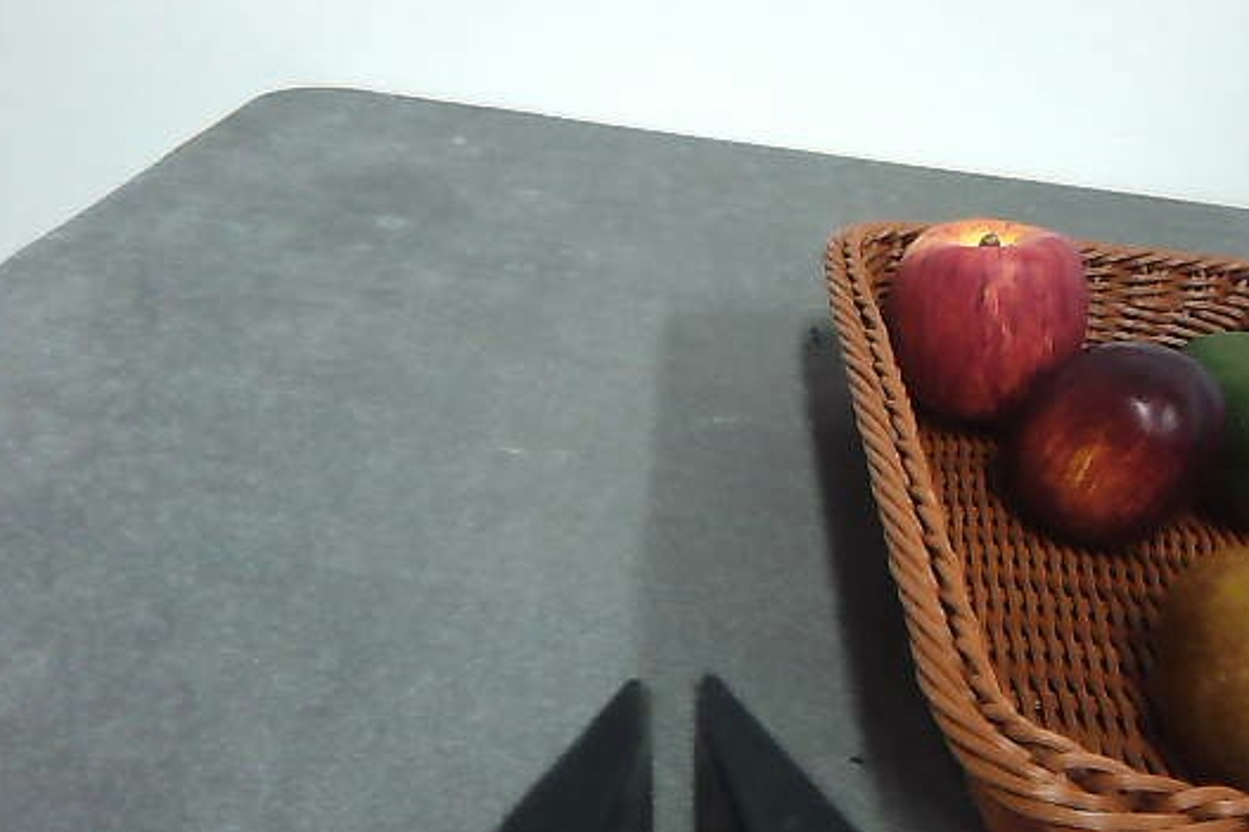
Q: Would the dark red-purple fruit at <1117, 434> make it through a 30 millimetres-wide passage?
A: No
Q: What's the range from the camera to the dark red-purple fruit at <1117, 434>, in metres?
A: The camera is 0.319 metres from the dark red-purple fruit at <1117, 434>.
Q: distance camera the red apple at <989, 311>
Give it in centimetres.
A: Close to 36.2 centimetres.
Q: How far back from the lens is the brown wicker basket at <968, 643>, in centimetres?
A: Roughly 22.4 centimetres.
